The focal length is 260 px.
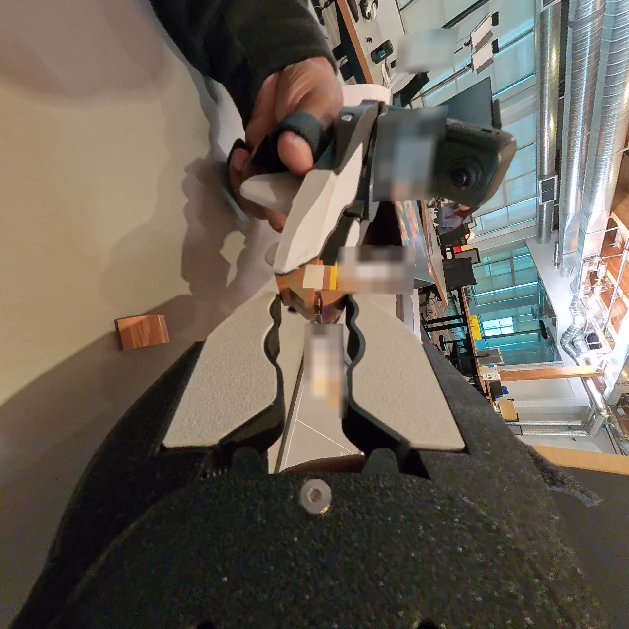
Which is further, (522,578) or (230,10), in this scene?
(230,10)

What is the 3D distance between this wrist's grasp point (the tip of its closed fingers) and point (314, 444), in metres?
0.167

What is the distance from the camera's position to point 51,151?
12.8cm

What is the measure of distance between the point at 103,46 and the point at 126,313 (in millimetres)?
165

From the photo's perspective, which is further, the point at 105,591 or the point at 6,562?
the point at 6,562

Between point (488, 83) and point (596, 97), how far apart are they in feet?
4.698

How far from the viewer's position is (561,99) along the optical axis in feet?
14.211

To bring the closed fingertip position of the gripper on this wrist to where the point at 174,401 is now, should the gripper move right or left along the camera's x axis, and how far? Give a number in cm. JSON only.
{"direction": "left", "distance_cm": 3.8}

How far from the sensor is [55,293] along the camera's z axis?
11.9 cm

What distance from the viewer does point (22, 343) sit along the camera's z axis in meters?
0.108

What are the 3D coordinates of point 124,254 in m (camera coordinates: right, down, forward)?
(-0.105, -0.033, 0.146)

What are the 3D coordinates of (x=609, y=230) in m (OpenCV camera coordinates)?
(4.951, -1.403, 4.424)

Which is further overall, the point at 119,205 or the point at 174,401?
the point at 119,205

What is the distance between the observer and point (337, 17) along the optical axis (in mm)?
1286

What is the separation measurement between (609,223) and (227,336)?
6.788 metres

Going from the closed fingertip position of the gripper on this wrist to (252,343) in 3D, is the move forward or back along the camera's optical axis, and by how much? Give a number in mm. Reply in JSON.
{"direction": "back", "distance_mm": 51}

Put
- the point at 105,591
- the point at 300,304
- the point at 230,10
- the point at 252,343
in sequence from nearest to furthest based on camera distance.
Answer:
the point at 105,591
the point at 252,343
the point at 300,304
the point at 230,10

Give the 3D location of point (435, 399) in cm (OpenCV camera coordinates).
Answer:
(3.4, 2.4, 7.4)

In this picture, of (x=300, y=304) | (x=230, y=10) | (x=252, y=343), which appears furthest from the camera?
(x=230, y=10)

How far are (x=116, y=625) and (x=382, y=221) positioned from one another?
0.467 m

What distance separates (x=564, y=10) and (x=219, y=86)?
20.719 ft

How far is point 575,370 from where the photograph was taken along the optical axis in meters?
4.925

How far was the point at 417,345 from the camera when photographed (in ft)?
0.306

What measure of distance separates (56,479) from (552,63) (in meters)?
6.768

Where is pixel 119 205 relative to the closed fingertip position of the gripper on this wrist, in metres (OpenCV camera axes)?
(-0.110, -0.052, 0.005)

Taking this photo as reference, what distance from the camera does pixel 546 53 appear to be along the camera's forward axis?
4.056m

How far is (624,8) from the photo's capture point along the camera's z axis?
9.026 feet
